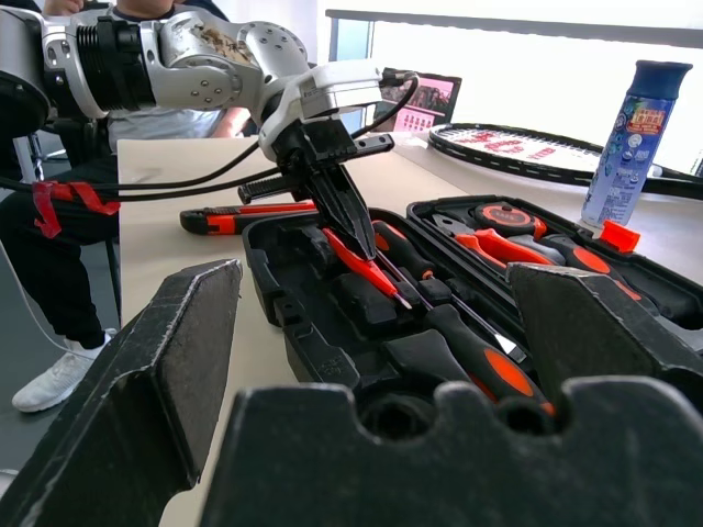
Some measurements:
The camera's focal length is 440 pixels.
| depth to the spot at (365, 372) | 22.2 centimetres |
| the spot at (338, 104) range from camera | 25.4 centimetres |
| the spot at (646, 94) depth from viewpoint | 39.2 centimetres |
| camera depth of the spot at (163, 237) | 36.2 centimetres |
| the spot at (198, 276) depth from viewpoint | 7.8 centimetres |
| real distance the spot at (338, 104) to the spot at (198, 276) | 20.0 centimetres |
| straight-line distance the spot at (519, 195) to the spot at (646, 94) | 16.2 centimetres |
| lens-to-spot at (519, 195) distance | 52.1 centimetres |
